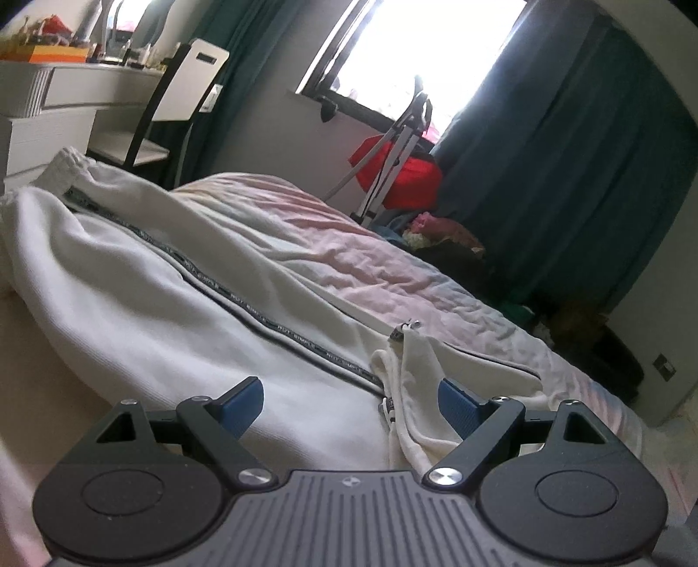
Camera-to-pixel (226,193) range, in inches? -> 20.0 in
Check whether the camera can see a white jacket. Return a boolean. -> true
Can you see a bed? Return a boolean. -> true
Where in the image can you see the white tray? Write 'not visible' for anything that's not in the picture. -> not visible
